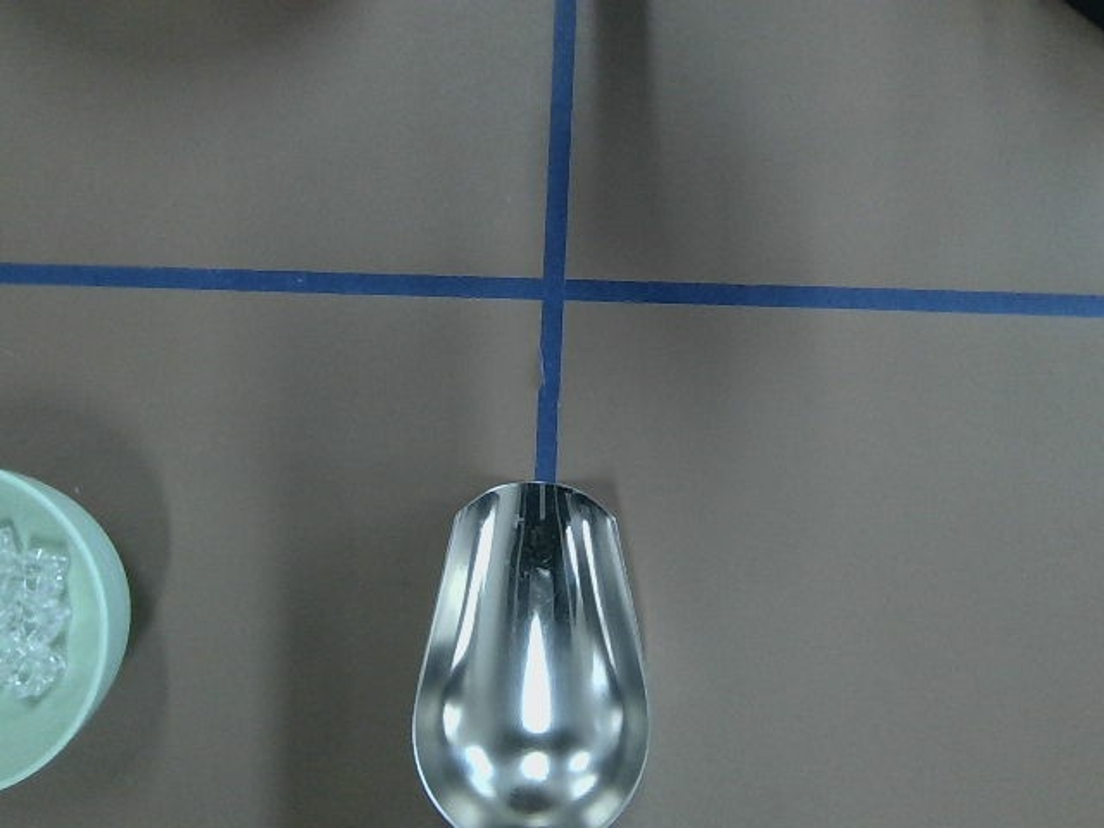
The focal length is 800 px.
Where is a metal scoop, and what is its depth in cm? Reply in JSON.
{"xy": [530, 706], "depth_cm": 34.4}
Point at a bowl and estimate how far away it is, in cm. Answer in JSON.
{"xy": [37, 728], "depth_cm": 36.0}
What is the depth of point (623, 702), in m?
0.348
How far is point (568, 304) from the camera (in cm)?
37.4
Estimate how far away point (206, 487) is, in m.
0.377
